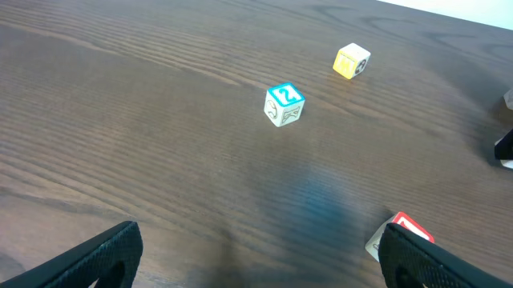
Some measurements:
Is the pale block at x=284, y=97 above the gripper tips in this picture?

Yes.

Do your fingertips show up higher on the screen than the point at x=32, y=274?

Yes.

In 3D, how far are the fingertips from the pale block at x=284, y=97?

Roughly 18.6 centimetres.

